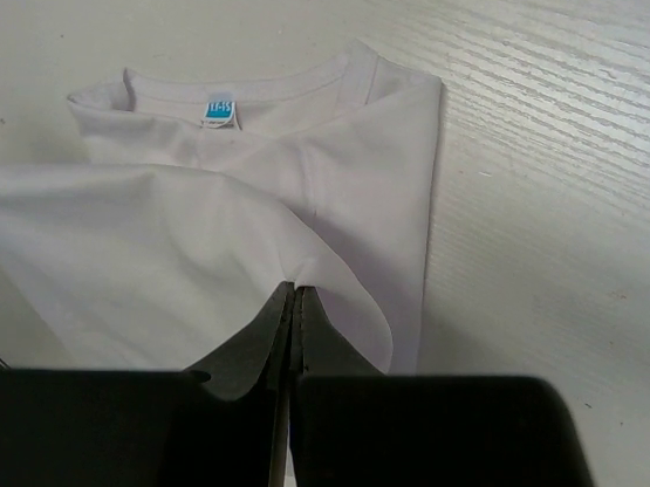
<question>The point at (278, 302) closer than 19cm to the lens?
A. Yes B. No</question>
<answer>A</answer>
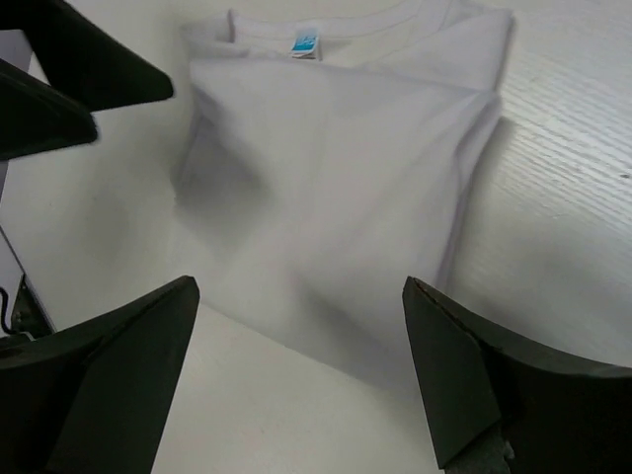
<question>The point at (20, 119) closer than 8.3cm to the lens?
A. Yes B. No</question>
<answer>B</answer>
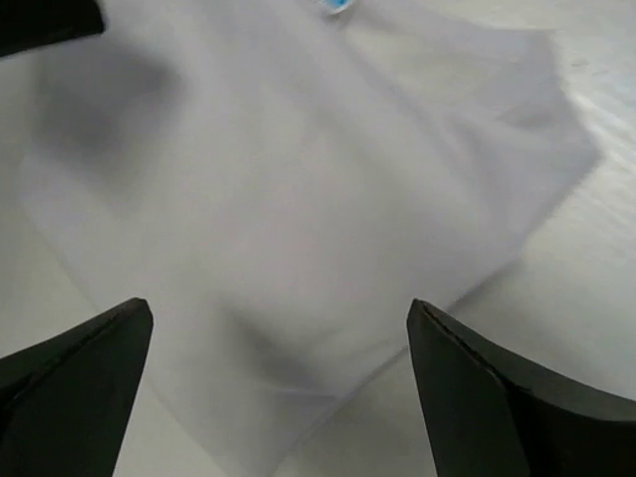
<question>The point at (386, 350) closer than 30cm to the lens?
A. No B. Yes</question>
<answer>B</answer>
